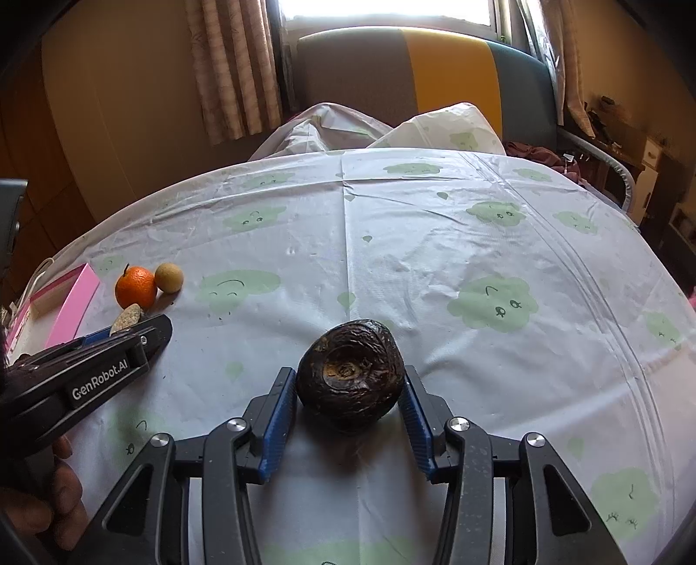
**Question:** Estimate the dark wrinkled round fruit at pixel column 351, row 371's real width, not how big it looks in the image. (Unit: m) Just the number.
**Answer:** 0.044

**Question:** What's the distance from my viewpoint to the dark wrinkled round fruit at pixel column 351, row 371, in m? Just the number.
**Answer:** 0.101

